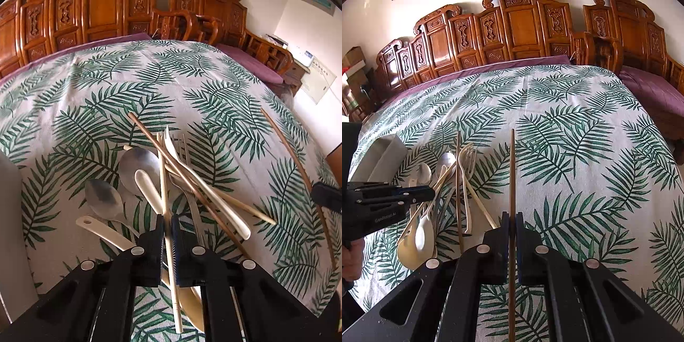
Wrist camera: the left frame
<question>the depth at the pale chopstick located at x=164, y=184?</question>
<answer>approx. 144mm</answer>
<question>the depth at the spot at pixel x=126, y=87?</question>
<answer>approx. 237mm</answer>
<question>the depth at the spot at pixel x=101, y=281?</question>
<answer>approx. 58mm</answer>
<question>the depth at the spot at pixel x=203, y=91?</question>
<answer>approx. 264mm</answer>
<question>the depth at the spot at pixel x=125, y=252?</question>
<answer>approx. 76mm</answer>
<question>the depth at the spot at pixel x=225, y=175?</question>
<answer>approx. 178mm</answer>
